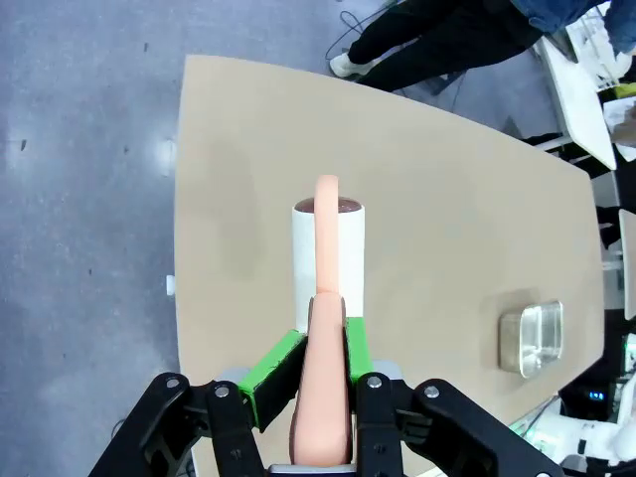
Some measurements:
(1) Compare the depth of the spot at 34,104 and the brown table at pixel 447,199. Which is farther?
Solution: The spot at 34,104.
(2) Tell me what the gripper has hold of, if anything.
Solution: The gripper is holding a lint roller by its peach-coloured handle.
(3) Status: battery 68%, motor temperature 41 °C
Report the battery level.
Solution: The battery is at 68%.
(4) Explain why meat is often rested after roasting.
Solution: Resting lets the juices settle back through the meat so that fewer run out when it is carved.
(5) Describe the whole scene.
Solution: A black gripper with green pads reaches over a tan table, with a roller between its fingers. A shiny metal container sits toward the right side of the table. Someone in dark trousers stands on the grey floor beyond the table, and there are white desks and equipment in the background.
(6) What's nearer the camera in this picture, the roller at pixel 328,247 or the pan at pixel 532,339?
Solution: The roller.
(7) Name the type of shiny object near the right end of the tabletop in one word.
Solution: Container
